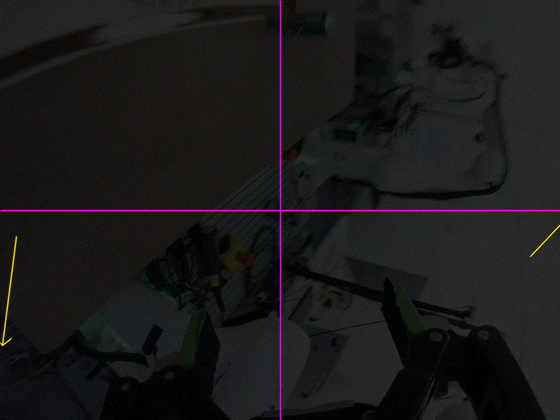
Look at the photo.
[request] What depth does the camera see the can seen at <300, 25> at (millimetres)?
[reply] 542
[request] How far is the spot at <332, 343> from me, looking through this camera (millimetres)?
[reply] 1274
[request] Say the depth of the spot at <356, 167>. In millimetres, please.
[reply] 1051
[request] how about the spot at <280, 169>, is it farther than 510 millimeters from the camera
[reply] yes
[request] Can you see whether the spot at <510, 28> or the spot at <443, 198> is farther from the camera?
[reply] spot at <510, 28>
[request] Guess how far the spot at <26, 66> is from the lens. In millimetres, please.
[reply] 111
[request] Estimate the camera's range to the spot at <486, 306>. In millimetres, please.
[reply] 2787
